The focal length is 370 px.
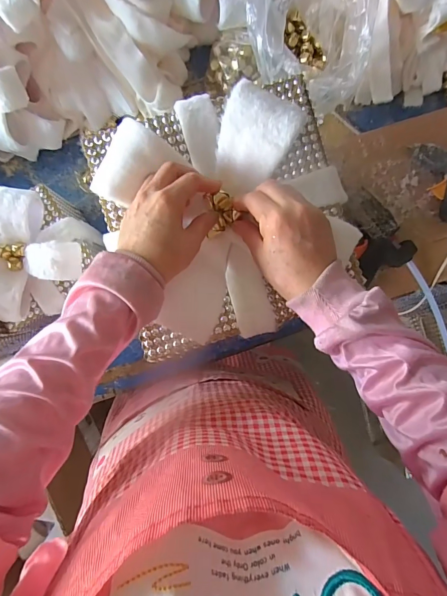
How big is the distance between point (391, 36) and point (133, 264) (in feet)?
2.138

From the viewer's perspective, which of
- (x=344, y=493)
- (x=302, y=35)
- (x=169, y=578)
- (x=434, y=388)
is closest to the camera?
(x=169, y=578)

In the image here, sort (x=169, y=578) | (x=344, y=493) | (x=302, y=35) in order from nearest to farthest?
(x=169, y=578), (x=344, y=493), (x=302, y=35)

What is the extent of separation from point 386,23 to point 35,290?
27.54 inches

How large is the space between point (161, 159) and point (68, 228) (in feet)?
0.660

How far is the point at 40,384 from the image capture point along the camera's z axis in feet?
0.906

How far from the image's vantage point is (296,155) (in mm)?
424

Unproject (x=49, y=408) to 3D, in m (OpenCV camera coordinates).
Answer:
(-0.131, 0.083, 0.276)

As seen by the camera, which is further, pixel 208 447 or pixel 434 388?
pixel 434 388

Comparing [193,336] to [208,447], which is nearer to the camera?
[208,447]

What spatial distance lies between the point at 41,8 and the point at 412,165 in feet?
2.210

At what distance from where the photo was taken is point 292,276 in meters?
0.336

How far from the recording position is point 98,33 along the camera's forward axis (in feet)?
1.880

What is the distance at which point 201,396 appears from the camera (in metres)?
0.435

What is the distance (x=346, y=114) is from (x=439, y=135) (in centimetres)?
19.0

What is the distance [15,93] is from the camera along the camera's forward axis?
0.537 meters

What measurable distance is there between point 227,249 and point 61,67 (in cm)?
44.4

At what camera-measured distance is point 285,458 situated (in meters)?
0.284

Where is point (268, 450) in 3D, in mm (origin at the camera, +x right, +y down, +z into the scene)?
(37, 123, 297)

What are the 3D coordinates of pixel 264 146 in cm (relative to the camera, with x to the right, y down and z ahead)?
(4.2, -15.4, 37.2)

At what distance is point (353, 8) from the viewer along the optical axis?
1.928 ft

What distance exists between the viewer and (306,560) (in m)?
0.192
